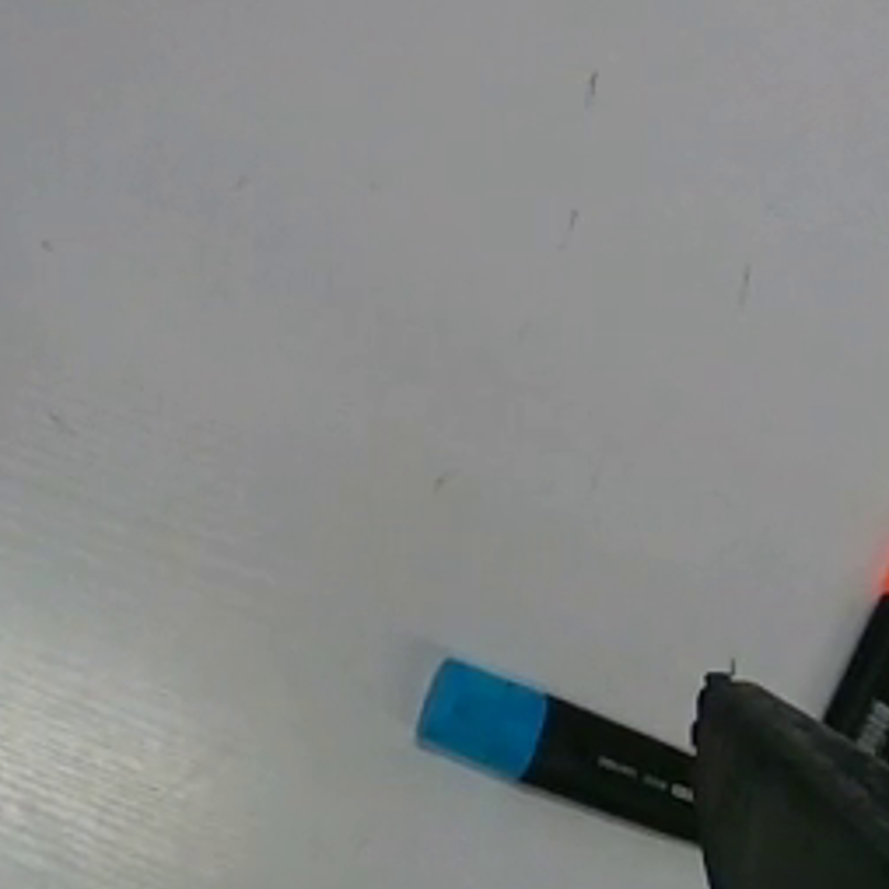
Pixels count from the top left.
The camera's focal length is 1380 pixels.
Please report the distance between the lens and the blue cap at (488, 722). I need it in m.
Around 0.394 m.
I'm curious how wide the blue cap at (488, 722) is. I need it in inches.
My estimate is 1.3 in.
